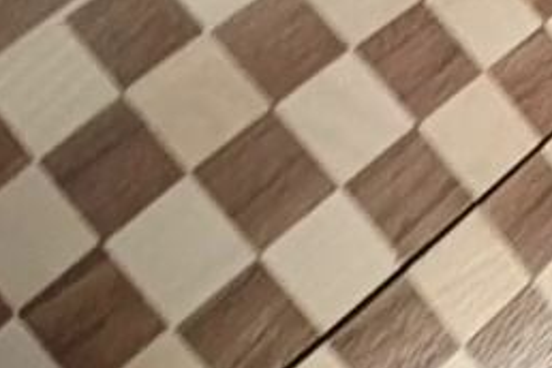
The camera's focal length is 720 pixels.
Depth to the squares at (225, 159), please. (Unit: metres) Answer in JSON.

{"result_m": 0.197}

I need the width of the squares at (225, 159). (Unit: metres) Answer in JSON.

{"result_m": 0.028}

